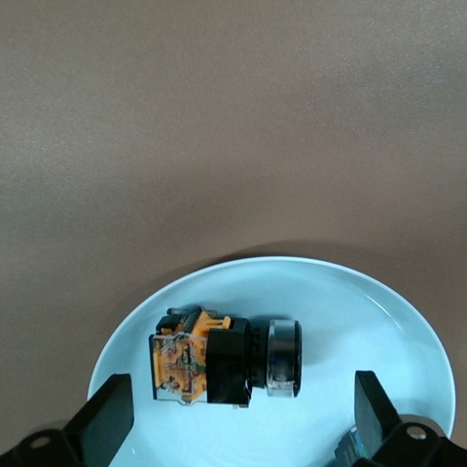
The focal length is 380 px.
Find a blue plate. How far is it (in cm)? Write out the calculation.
Location: (358, 325)
Endpoints: (97, 361), (448, 361)
Apparent size = 448 - 97 = 351 px
True size ≈ 16.7 cm
Distance from the camera = focal length × true size / apparent size = 380 × 16.7 / 351 = 18.1 cm
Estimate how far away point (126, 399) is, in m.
0.147
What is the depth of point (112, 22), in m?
0.151
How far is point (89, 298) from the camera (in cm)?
18.5
